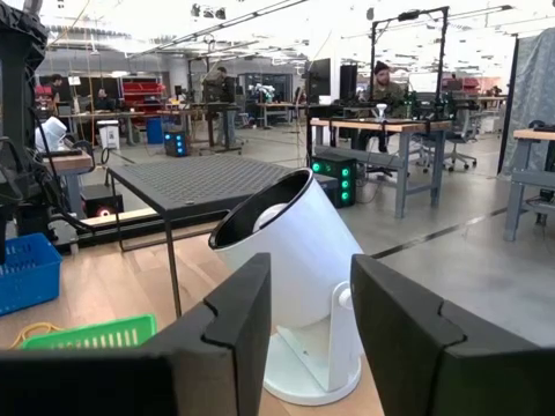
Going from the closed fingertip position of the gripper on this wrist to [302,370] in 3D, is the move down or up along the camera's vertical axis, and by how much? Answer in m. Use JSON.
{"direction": "down", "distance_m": 0.136}

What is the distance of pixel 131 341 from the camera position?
36.4 cm

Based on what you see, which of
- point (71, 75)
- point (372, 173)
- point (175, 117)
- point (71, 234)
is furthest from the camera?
point (175, 117)

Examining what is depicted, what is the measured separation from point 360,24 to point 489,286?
12.255 feet

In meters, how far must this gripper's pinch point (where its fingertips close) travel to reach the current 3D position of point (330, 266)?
0.189

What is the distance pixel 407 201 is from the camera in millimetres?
3746

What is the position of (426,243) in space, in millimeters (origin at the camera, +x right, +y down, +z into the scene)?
(1094, 259, 2753)

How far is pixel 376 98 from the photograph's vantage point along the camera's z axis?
3.524m

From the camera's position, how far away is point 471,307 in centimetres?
192.1

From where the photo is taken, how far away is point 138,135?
510.8cm

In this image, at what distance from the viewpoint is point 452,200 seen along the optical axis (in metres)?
3.773

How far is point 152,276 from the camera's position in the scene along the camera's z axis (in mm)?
578

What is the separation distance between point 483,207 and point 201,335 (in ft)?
13.171

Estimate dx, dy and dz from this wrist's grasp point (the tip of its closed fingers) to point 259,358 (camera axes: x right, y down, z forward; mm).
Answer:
(-15, 15, -29)

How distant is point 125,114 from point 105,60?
0.702 meters

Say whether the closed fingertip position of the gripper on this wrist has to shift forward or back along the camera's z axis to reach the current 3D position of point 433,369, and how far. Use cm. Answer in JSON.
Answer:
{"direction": "back", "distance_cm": 4.6}

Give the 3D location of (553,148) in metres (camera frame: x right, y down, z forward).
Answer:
(2.024, -0.437, 2.715)

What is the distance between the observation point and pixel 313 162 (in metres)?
3.913

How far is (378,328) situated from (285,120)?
529.5 centimetres

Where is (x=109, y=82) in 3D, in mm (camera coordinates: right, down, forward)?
(-2113, -1577, 4712)

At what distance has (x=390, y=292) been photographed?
80 mm

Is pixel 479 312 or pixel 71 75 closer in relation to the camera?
pixel 479 312

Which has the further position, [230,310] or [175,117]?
[175,117]

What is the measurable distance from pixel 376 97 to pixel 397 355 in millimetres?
3739

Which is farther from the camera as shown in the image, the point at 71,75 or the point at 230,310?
the point at 71,75

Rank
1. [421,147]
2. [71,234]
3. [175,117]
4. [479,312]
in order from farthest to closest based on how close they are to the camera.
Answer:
1. [175,117]
2. [421,147]
3. [479,312]
4. [71,234]

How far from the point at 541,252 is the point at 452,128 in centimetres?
164.4
